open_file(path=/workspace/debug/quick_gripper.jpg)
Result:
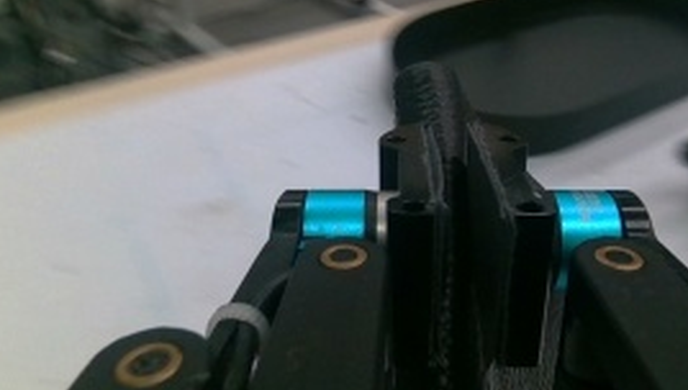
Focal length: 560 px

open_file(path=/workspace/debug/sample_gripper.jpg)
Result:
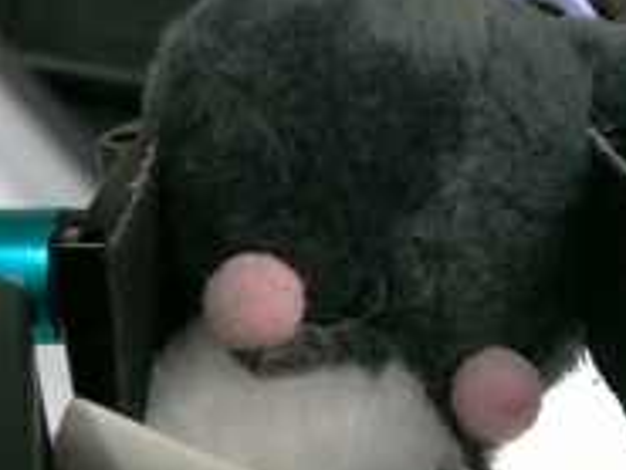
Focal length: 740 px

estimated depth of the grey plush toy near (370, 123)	9 centimeters.
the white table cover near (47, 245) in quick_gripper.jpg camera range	29 centimeters.
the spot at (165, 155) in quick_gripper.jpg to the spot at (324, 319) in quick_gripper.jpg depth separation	27 centimeters.
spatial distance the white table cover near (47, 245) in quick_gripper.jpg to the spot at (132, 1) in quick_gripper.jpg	187 centimeters.
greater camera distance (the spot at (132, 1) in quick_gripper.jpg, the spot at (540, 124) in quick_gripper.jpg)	The spot at (132, 1) in quick_gripper.jpg.
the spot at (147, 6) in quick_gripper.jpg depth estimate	190 centimeters.
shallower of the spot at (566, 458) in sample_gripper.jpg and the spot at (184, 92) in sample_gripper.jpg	The spot at (184, 92) in sample_gripper.jpg.
